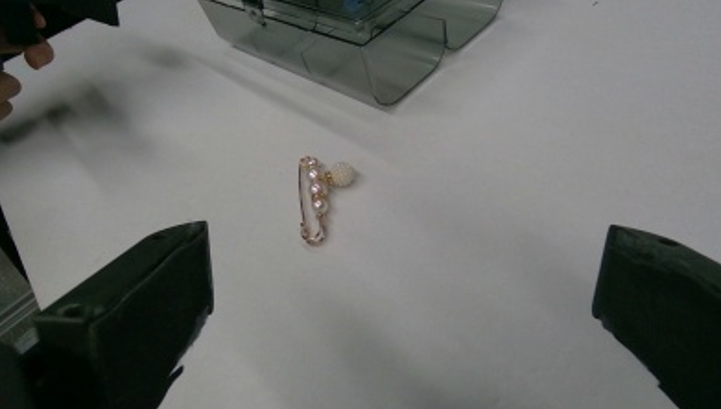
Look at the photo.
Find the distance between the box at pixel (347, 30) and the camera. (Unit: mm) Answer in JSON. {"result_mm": 192}
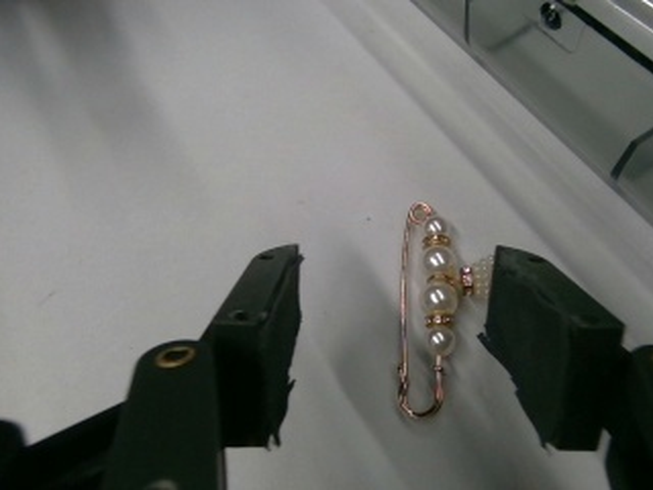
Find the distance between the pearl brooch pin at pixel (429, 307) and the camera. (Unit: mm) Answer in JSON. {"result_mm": 113}
